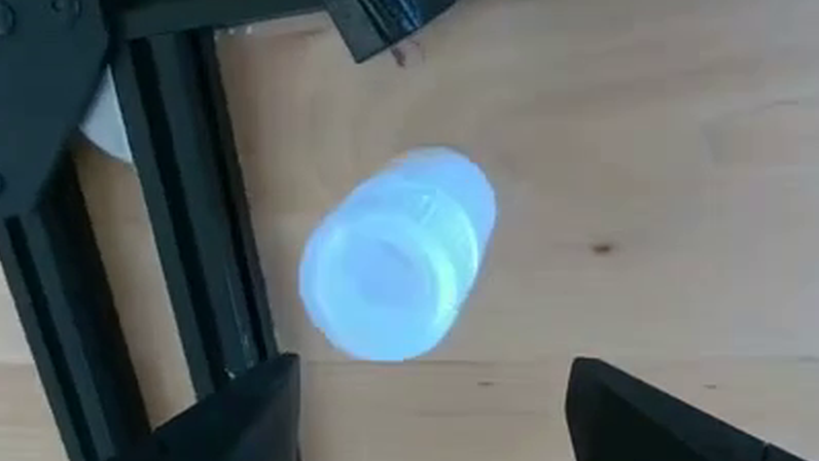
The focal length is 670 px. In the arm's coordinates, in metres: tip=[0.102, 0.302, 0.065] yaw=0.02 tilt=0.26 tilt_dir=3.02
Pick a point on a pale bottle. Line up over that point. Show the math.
Pale bottle: pixel (398, 278)
Where the gripper would land: (487, 258)
Error right in the picture: about -0.012 m
Error up in the picture: about 0.012 m, after correcting for the viewing angle (in raw pixels, the point is below the landing spot)
Picture right, in the arm's axes = (cos(yaw), sin(yaw)) = (cos(0.02), sin(0.02)) = (1.000, 0.020)
Picture up, in the arm's axes = (-sin(yaw), cos(yaw)) = (-0.020, 1.000)
Move = error right * picture right + error up * picture up = -0.012 * (1.000, 0.020) + 0.012 * (-0.020, 1.000) = (-0.012, 0.012) m
Goal = tip + move = (0.102, 0.302) + (-0.012, 0.012) = (0.090, 0.314) m
Distance to move = sqrt((-0.012)^2 + 0.012^2) = 0.017 m
Lined up before moving (within 0.02 m)? 0.017 < 0.02, so yes
